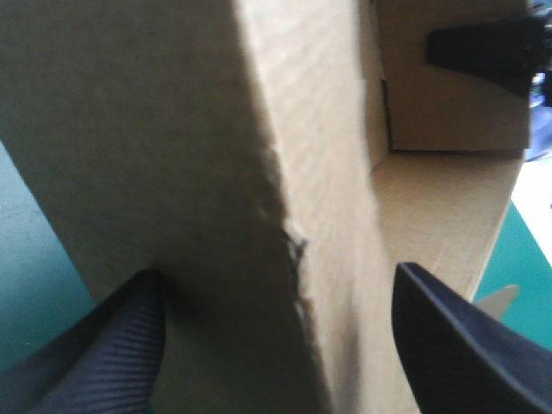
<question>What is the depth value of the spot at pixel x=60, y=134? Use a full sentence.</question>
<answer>The camera is separated from the spot at pixel x=60, y=134 by 4.5 in.</answer>
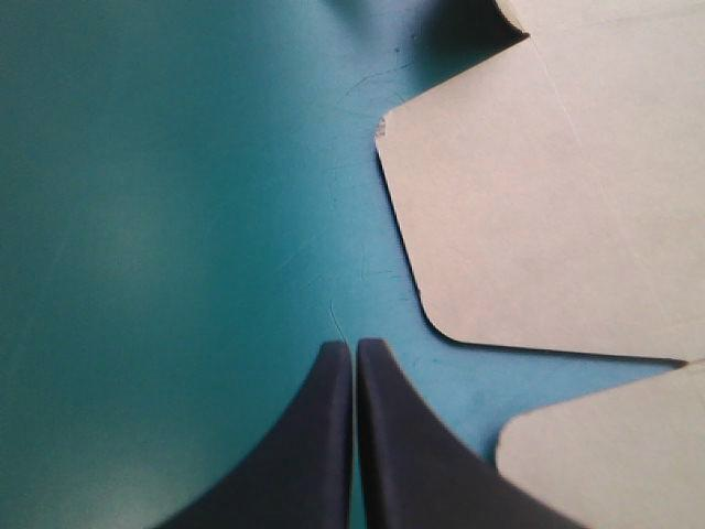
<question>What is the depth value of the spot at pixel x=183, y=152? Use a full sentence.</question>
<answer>The camera is separated from the spot at pixel x=183, y=152 by 10.8 in.</answer>
